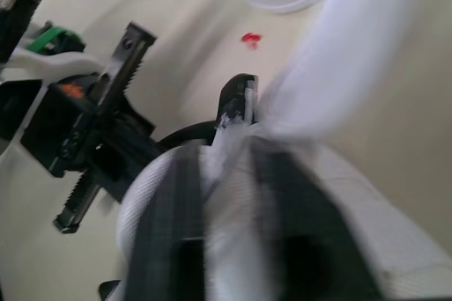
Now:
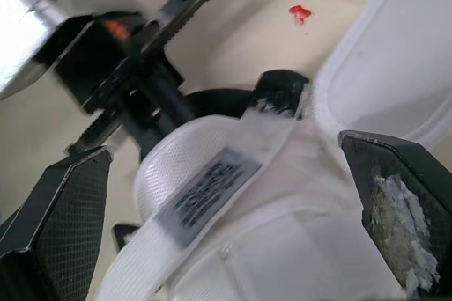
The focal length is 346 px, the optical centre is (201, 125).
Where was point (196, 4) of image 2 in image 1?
[141, 50]
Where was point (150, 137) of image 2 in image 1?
[122, 186]
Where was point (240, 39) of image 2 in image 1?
[203, 77]
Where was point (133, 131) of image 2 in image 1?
[106, 184]
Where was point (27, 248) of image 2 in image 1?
on the gripper
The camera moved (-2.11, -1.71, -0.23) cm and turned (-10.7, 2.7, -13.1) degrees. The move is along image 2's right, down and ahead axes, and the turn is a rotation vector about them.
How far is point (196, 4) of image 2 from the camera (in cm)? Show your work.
Same point in image 1: (141, 50)
Lens distortion: small
Corrected for the turn = (141, 50) rotated by (10.7, -2.7, 13.1) degrees = (147, -37)
Disparity in x = 147 - 196 = -49 px
Pixels from centre = 147 - 201 = -54 px
Depth = (focal length * move right - pixels from centre * move ahead) / disparity = (346 * (-2.11) - (-54) * (-0.23)) / (-49) = (-730.06 - 12.42) / (-49) = -742.48 / (-49) = 15.2 cm
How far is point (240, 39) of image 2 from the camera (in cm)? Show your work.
Same point in image 1: (203, 77)
Lens distortion: small
Corrected for the turn = (203, 77) rotated by (10.7, -2.7, 13.1) degrees = (205, 9)
Disparity in x = 205 - 240 = -35 px
Pixels from centre = 205 - 201 = 4 px
Depth = (focal length * move right - pixels from centre * move ahead) / disparity = (346 * (-2.11) - 4 * (-0.23)) / (-35) = (-730.06 - (-0.92)) / (-35) = -729.14 / (-35) = 20.8 cm
